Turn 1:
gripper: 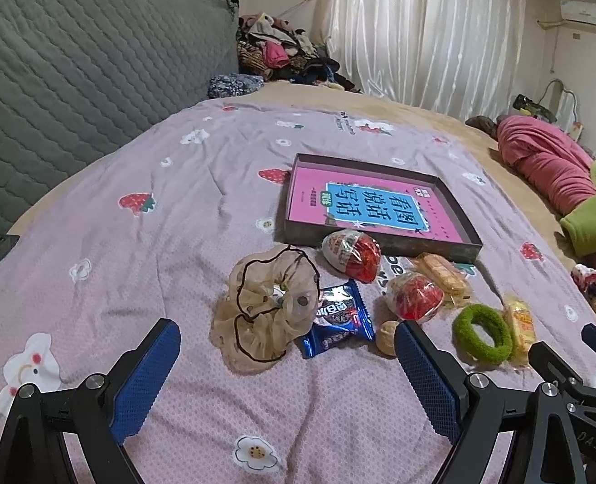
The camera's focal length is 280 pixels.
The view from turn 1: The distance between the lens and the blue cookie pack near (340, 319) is 25.5 cm.
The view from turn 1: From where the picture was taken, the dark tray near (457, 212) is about 45.1 cm away.
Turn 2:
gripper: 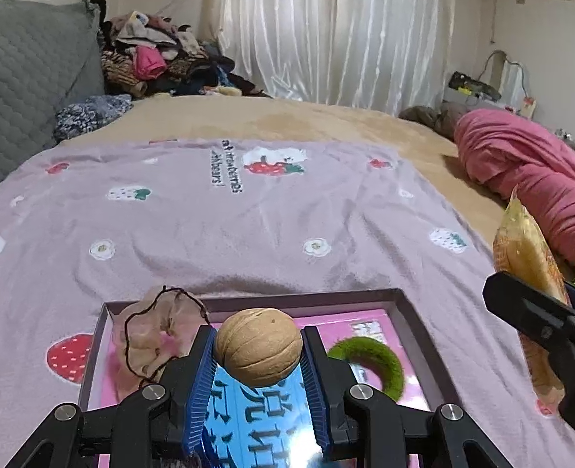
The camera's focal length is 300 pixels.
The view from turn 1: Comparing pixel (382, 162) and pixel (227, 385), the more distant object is pixel (382, 162).
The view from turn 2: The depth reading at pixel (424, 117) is 142.0 cm.
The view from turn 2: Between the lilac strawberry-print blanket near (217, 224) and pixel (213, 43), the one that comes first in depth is the lilac strawberry-print blanket near (217, 224).
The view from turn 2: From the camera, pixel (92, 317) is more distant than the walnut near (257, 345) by 15.7 cm.
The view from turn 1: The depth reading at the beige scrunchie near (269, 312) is 23.1 cm.
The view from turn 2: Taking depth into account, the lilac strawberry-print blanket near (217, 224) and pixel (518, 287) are 36.0 cm apart.
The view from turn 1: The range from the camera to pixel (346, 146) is 64.3 cm.
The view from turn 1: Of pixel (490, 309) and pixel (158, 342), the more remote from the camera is pixel (490, 309).
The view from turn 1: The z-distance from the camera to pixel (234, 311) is 23.6 cm.
